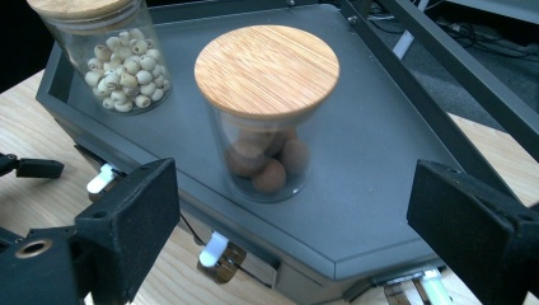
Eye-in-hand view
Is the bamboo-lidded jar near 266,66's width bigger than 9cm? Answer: no
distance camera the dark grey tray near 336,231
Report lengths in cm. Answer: 17cm
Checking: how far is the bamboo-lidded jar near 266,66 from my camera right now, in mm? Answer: 128mm
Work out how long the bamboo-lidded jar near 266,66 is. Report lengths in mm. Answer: 99mm
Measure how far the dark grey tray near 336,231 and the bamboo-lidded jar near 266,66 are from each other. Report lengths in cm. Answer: 11cm
